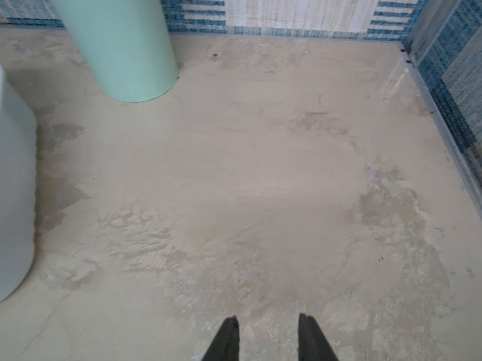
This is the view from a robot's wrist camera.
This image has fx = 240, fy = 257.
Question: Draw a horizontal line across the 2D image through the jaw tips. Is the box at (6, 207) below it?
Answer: no

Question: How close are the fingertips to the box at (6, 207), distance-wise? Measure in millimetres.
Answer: 241

